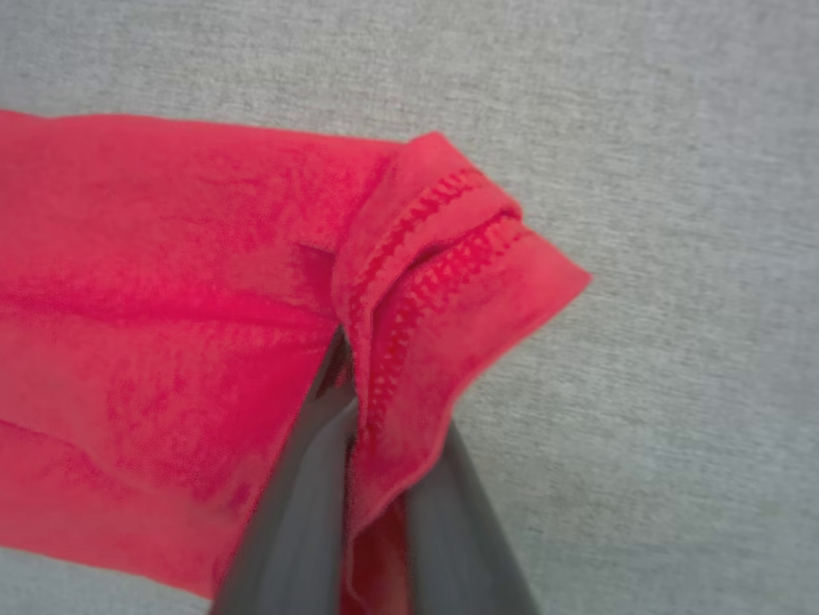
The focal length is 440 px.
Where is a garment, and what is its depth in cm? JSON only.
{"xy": [54, 265], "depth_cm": 12.6}
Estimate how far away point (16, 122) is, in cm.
12.9
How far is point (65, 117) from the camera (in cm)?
12.6
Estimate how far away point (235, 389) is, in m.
0.12
